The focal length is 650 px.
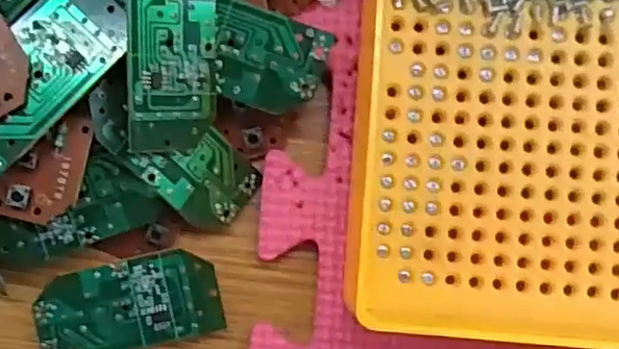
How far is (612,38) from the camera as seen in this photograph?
8.42 inches

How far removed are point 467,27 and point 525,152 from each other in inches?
1.67

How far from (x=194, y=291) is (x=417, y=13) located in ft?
0.368

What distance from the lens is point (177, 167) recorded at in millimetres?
201

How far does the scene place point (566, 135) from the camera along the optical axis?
210mm

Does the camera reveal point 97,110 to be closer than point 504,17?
Yes

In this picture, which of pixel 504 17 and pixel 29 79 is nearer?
pixel 29 79

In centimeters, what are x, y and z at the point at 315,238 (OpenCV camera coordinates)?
(0.1, 2.1, 21.1)

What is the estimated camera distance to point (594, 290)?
8.12 inches

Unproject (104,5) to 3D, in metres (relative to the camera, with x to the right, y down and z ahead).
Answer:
(-0.061, -0.050, 0.187)

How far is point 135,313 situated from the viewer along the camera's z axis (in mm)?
202

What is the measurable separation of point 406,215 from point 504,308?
0.132 feet

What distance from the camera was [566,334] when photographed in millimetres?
206

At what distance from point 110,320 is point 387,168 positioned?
100 millimetres

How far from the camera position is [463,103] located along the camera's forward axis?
207mm

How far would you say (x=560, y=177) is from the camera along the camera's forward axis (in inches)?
8.20

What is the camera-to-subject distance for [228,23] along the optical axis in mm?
197

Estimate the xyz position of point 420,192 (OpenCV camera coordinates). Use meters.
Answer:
(0.033, 0.005, 0.204)

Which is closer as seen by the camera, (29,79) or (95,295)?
(29,79)

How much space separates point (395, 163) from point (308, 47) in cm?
4.4

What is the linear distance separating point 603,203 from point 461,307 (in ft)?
0.175
